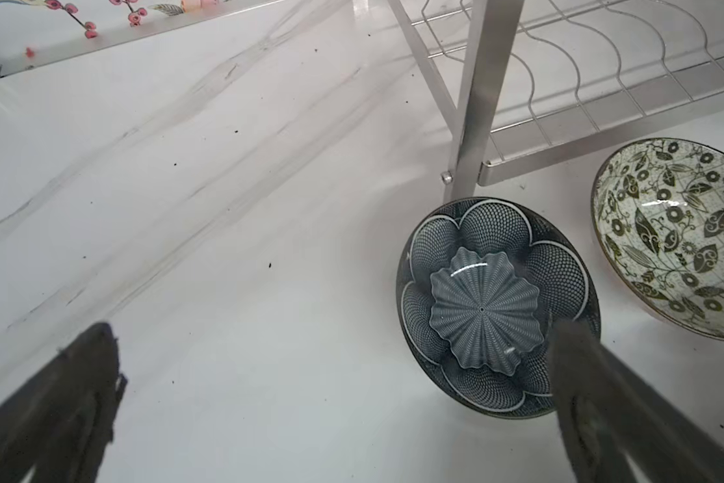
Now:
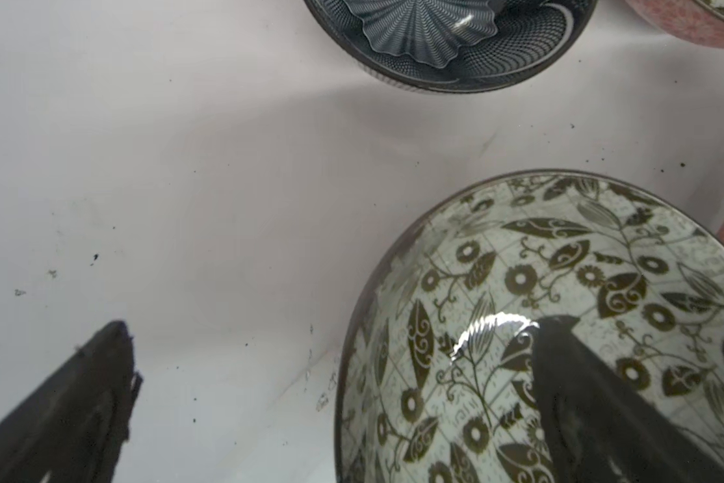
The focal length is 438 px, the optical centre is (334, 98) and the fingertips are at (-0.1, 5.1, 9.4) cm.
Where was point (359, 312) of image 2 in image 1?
out of view
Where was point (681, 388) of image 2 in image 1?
out of view
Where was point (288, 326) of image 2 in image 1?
out of view
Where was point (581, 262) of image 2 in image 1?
out of view
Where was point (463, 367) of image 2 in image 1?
out of view
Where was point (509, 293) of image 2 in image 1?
out of view
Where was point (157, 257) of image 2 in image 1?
out of view
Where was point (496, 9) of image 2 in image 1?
[539, 319]
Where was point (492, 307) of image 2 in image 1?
out of view
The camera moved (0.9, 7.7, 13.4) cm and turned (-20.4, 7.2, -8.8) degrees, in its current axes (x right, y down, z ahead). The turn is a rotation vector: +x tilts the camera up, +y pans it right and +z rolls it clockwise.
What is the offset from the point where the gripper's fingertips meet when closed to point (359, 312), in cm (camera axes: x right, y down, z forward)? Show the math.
Match in image 1: out of view, so can't triangulate
Depth ~ 11.9 cm
Right of the camera ~ 0.7 cm
Down from the camera ~ 5.4 cm
Offset = (right, down, depth) - fingertips = (0.7, 5.4, 11.9) - (-0.1, 5.1, 9.4) = (0.8, 0.3, 2.5) cm
Between the fingers? no
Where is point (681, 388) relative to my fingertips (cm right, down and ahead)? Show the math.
Match in image 1: out of view, so can't triangulate
Depth ~ 13.5 cm
Right of the camera ~ 10.7 cm
Down from the camera ~ 8.4 cm
Offset = (right, down, depth) - fingertips = (10.7, 8.4, 13.5) - (-0.1, 5.1, 9.4) = (10.8, 3.3, 4.1) cm
Between the fingers? no
